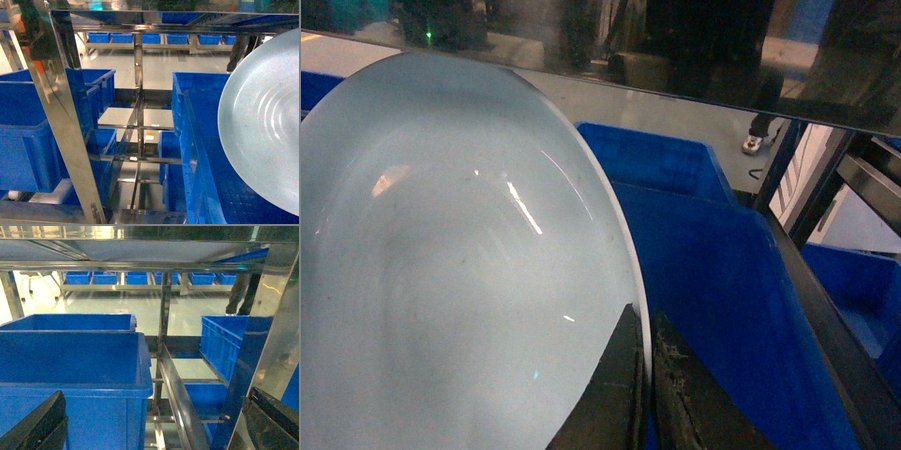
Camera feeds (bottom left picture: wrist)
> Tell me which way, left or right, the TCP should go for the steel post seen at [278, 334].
Right.
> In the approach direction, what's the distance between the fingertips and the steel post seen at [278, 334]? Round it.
~0.09 metres.
